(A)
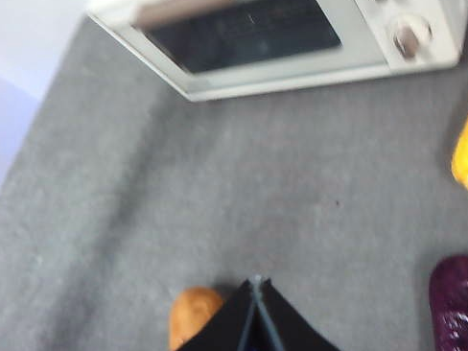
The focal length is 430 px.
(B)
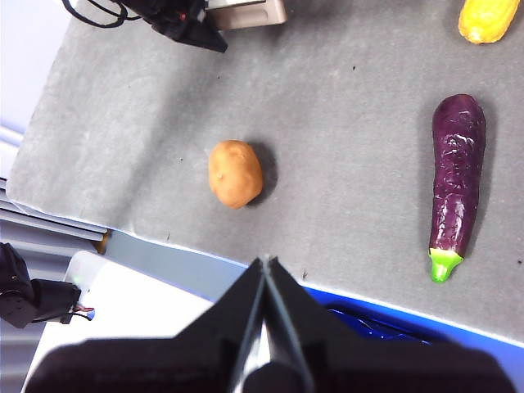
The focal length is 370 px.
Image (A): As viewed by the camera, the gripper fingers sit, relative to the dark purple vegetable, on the left.
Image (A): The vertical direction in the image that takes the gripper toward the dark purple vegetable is down.
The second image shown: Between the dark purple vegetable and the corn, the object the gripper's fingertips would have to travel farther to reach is the corn.
